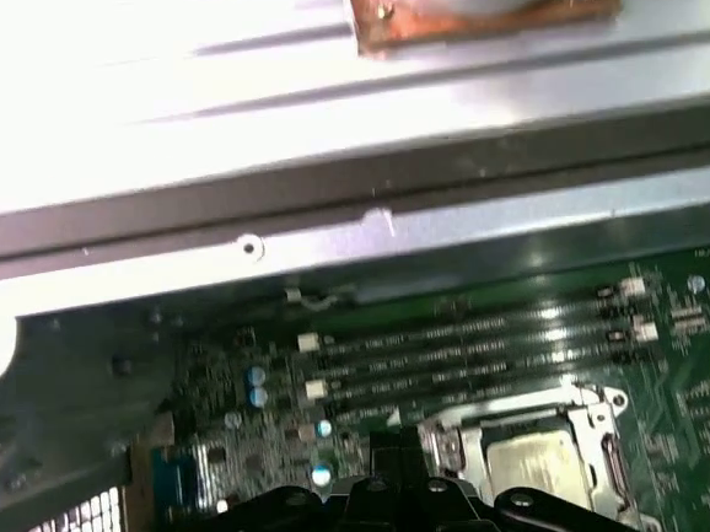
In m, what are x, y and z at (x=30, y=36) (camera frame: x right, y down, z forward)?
(-0.188, -0.133, 0.283)

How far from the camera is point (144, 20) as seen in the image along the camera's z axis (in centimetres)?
28.5

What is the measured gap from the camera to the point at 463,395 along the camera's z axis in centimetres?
22.2

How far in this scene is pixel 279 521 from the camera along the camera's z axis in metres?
0.10

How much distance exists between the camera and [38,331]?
0.10 m

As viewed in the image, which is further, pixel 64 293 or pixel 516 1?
pixel 516 1

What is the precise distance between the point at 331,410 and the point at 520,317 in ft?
0.32

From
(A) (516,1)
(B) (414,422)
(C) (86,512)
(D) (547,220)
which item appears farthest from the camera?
(A) (516,1)

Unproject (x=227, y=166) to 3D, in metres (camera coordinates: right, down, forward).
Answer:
(-0.069, -0.054, 0.265)

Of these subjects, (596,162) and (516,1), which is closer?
(596,162)

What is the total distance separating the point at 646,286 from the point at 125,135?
0.28m

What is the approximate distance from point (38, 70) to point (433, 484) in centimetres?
30.4

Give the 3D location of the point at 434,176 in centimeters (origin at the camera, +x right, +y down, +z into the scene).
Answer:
(1.4, -1.6, 8.6)

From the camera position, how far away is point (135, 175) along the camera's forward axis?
0.869 ft

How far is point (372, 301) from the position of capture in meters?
0.23

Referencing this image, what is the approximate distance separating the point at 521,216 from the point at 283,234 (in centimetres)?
4.2

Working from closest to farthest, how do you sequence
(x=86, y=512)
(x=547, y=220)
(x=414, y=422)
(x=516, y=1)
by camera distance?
(x=547, y=220) → (x=86, y=512) → (x=414, y=422) → (x=516, y=1)

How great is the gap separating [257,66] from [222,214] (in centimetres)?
22.1

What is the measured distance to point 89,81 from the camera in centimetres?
27.6

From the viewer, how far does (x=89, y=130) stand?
270mm

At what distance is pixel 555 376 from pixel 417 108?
0.16 meters

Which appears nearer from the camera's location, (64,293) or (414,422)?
(64,293)

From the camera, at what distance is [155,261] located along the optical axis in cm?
8.5
